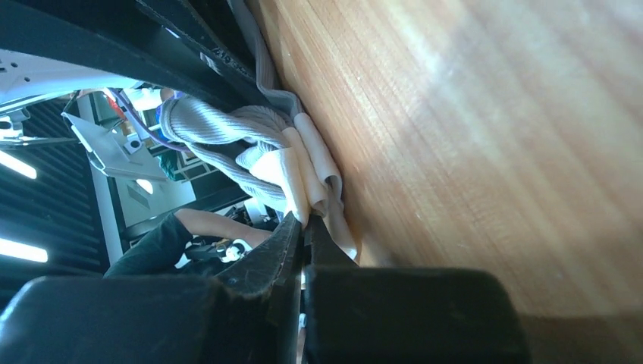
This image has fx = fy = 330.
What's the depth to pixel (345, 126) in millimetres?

Pixel (345, 126) sits about 103mm away.

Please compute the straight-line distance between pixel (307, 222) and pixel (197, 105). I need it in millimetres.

It's about 79mm.

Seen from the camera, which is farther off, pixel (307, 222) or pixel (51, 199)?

Pixel (51, 199) is the farther one.

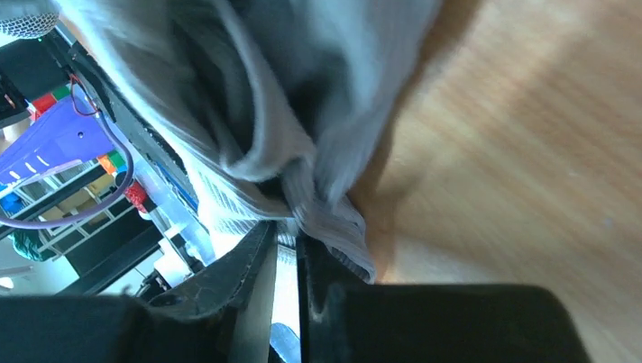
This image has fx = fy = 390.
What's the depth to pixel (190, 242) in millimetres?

Pixel (190, 242) sits about 746mm away.

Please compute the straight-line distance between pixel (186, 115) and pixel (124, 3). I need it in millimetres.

It's about 27mm.

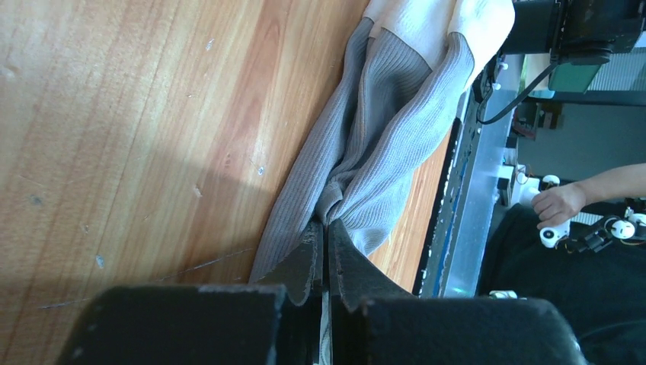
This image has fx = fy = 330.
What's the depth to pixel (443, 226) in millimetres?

Pixel (443, 226) sits about 397mm away.

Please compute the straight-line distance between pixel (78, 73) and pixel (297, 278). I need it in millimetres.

It's about 66mm.

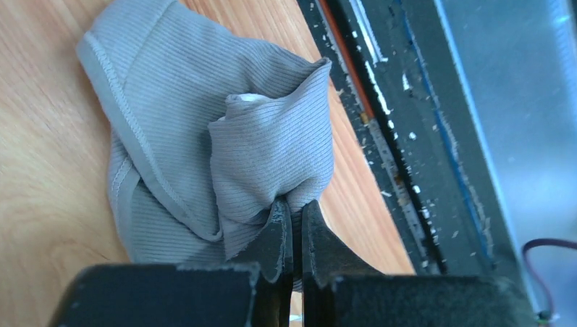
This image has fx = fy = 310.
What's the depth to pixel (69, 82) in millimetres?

Pixel (69, 82) sits about 124mm away.

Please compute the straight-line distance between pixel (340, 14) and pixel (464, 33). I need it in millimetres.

It's about 167mm.

